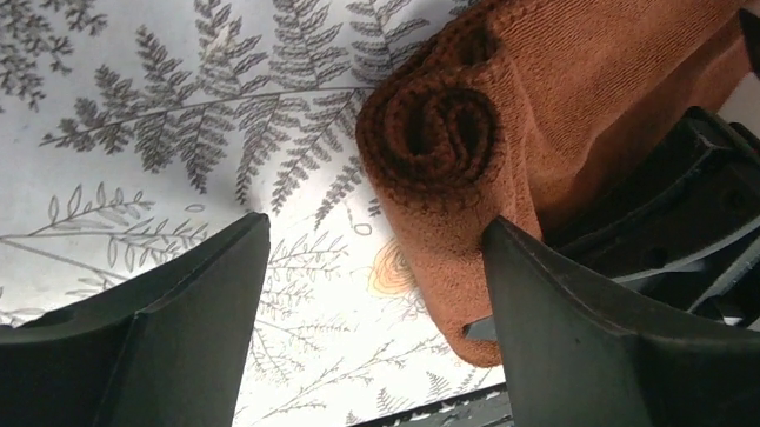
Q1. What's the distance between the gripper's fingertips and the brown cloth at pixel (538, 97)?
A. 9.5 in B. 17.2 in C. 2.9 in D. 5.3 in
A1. C.

